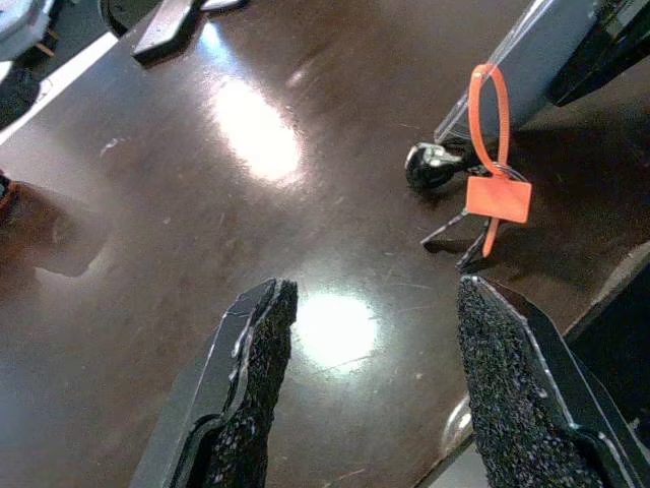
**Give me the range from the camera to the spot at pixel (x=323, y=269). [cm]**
21.7 centimetres

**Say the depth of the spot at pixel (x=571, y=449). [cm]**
6.5 centimetres

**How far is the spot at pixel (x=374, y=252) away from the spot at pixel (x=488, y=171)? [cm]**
6.4 centimetres

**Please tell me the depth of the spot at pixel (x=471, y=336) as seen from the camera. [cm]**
10.3 centimetres

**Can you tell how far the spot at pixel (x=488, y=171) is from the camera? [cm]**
17.7 centimetres

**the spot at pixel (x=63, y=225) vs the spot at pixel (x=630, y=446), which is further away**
The spot at pixel (x=63, y=225)

